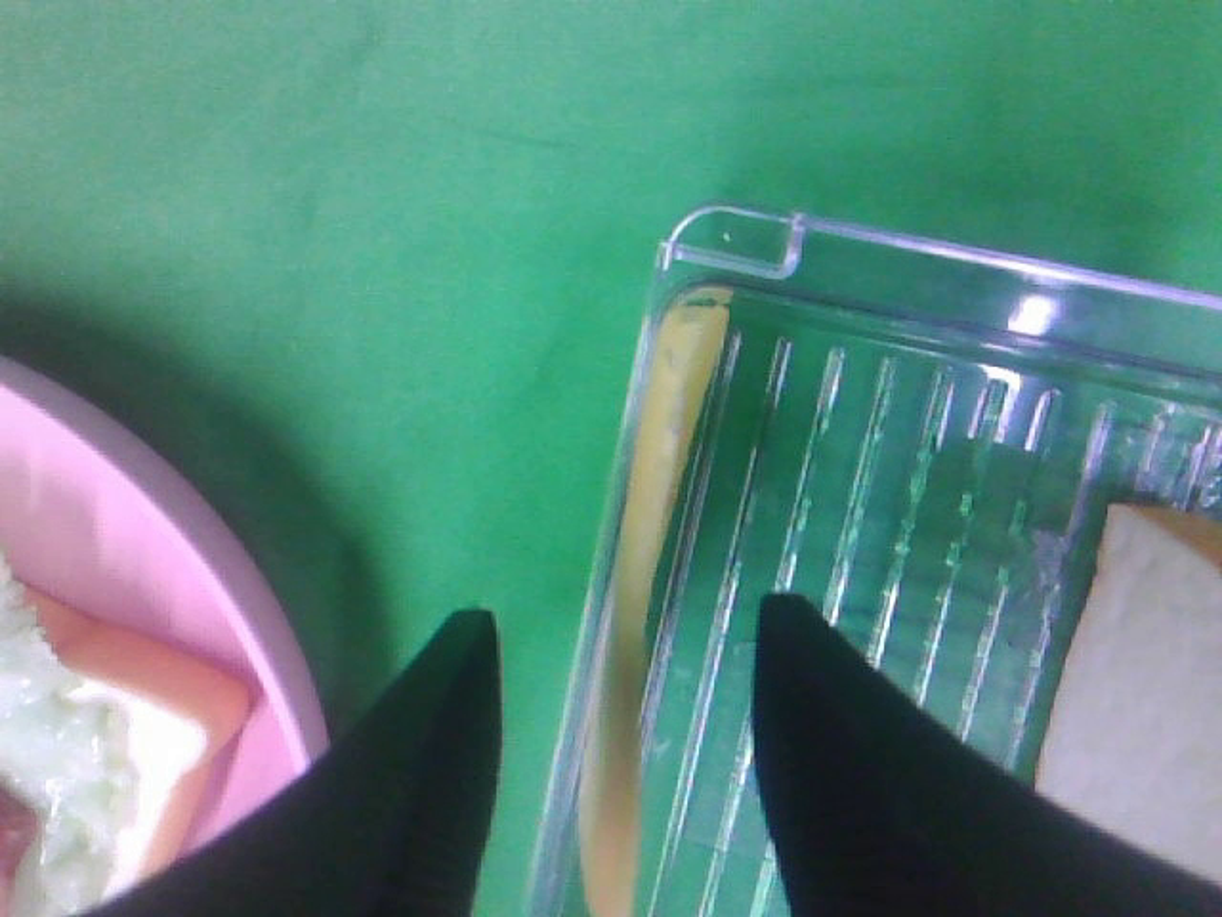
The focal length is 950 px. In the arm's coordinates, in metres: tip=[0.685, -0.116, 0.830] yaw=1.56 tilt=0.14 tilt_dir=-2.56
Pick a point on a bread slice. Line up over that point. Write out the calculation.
Bread slice: pixel (1131, 755)
Spot straight below the gripper: (634, 478)
Error right in the picture ≈ 0.090 m
Error up in the picture ≈ -0.038 m
Picture right, in the arm's axes = (cos(yaw), sin(yaw)) = (cos(1.56), sin(1.56)) = (0.011, 1.000)
Picture up, in the arm's axes = (-sin(yaw), cos(yaw)) = (-1.000, 0.011)
Move = error right × picture right + error up × picture up = 0.090 × (0.011, 1.000) + (-0.038) × (-1.000, 0.011) = (0.039, 0.090) m
Target = tip + move = (0.685, -0.116) + (0.039, 0.090) = (0.724, -0.026) m
Length of the move = √(0.039² + 0.090²) = 0.098 m
Lined up before the move (within 0.02 m)? 0.098 ≥ 0.02, so no
